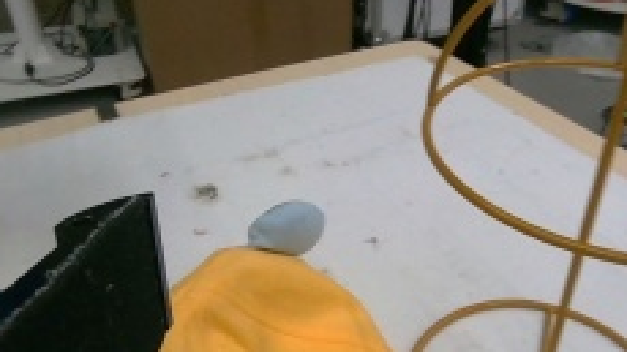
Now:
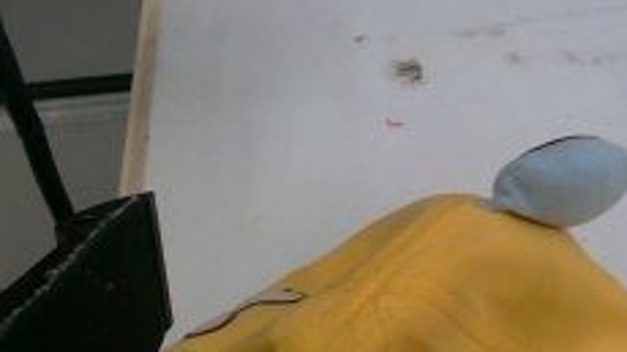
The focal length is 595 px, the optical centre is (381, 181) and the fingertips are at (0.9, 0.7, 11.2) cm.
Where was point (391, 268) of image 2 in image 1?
[193, 280]
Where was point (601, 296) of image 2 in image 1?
[319, 284]
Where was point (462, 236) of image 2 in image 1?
[231, 261]
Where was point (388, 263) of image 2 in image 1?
[191, 278]
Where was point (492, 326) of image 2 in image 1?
[256, 306]
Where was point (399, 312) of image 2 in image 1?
[199, 298]
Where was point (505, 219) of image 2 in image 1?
[258, 252]
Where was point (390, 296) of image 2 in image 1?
[194, 292]
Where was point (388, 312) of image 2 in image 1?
[193, 299]
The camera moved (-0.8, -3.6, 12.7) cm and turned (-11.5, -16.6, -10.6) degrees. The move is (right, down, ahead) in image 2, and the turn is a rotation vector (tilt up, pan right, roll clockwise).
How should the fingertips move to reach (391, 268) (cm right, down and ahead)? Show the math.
Same point in image 1: (193, 280)
Lens distortion: small
Corrected for the turn = (193, 280) rotated by (11.5, 16.6, 10.6) degrees = (368, 139)
Parallax in y = 139 - 268 = -129 px
Pixels from centre = 139 - 181 = -42 px
Depth = (focal length * move down - pixels from centre * move ahead) / parallax = (595 * (-3.6) - (-42) * 12.7) / (-129) = (-2142 - (-533.4)) / (-129) = -1608.6 / (-129) = 12.5 cm
Right of the camera = (x - centre x) * depth / focal length = (391 - 381) * 12.5 / 595 = 0.2 cm
Down from the camera = (y - centre y) * depth / focal length = (268 - 181) * 12.5 / 595 = 1.8 cm
From the fingertips = (right, down, depth) - fingertips = (0.2, 1.8, 12.5) - (0.9, 0.7, 11.2) = (-0.7, 1.1, 1.3) cm
If I closed now, would that point be between the fingertips? maybe
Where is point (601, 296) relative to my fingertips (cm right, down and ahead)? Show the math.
Same point in image 1: (319, 284)
Lens distortion: small
Corrected for the turn = (319, 284) rotated by (11.5, 16.6, 10.6) degrees = (485, 167)
Parallax in y = 167 - 296 = -129 px
Pixels from centre = 167 - 181 = -14 px
Depth = (focal length * move down - pixels from centre * move ahead) / parallax = (595 * (-3.6) - (-14) * 12.7) / (-129) = (-2142 - (-177.8)) / (-129) = -1964.2 / (-129) = 15.2 cm
Right of the camera = (x - centre x) * depth / focal length = (601 - 381) * 15.2 / 595 = 5.6 cm
Down from the camera = (y - centre y) * depth / focal length = (296 - 181) * 15.2 / 595 = 2.9 cm
From the fingertips = (right, down, depth) - fingertips = (5.6, 2.9, 15.2) - (0.9, 0.7, 11.2) = (4.7, 2.2, 4.0) cm
If I closed now, would that point be between the fingertips? no
